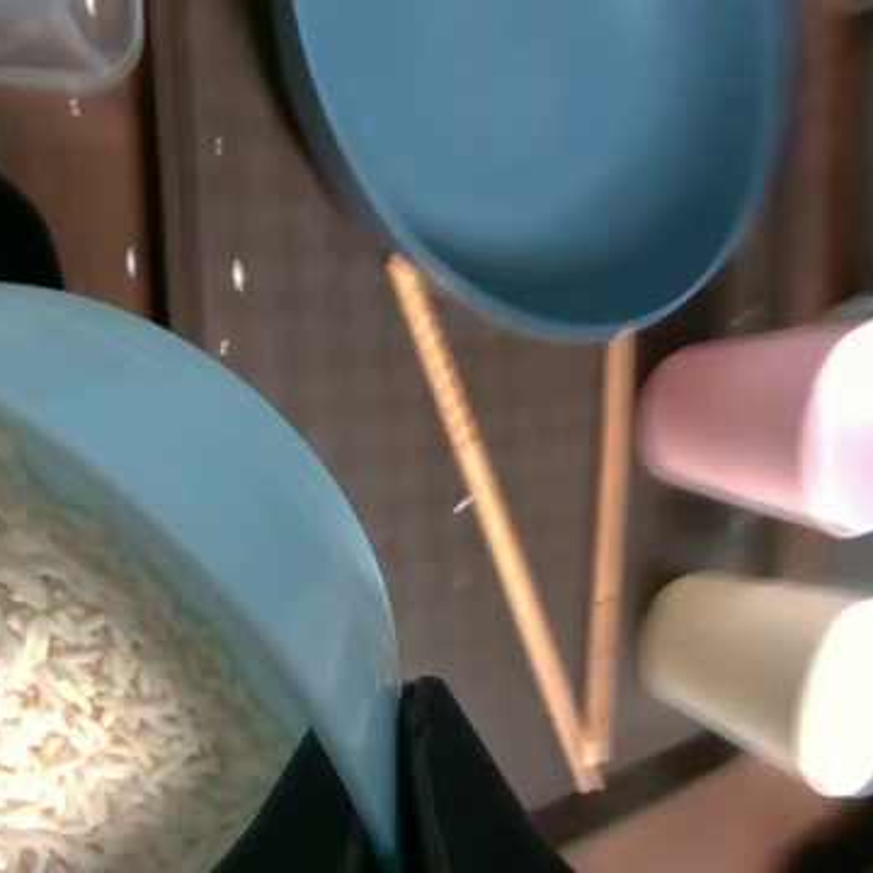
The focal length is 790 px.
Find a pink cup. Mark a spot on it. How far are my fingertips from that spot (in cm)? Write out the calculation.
Where the fingertips would meet: at (373, 716), depth ~ 9.5 cm
Pink cup: at (789, 413), depth ~ 26.8 cm
Ahead = object depth - fingertip depth = 26.8 - 9.5 = 17.3 cm
Right of the fingertips ~ 14.0 cm
Down from the fingertips ~ -4.2 cm
Distance = sqrt(ahead**2 + right**2 + down**2) = sqrt(17.3**2 + 14.0**2 + (-4.2)**2) = 22.6 cm
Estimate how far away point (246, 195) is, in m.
0.236
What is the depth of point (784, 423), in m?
0.269
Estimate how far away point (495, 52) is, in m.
0.278
